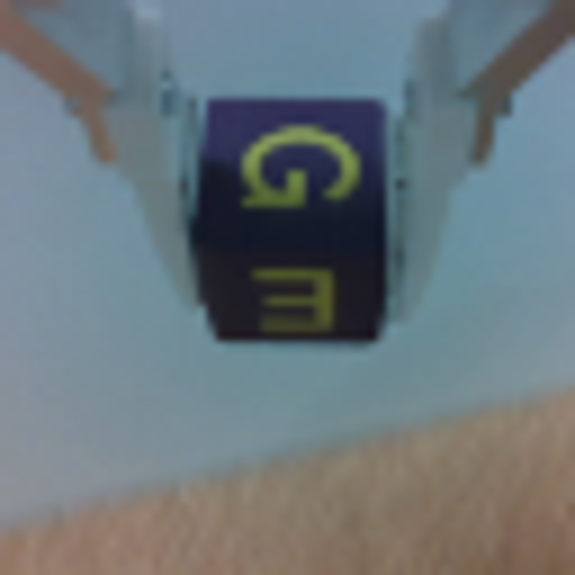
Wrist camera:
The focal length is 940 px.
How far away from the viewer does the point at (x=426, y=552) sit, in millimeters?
348 millimeters
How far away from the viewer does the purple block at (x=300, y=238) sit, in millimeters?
166 millimeters
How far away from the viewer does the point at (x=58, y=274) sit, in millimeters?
325 millimeters
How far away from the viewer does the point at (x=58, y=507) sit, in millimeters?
369 millimeters
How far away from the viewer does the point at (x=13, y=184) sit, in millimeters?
307 millimeters
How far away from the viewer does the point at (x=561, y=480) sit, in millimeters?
366 millimeters
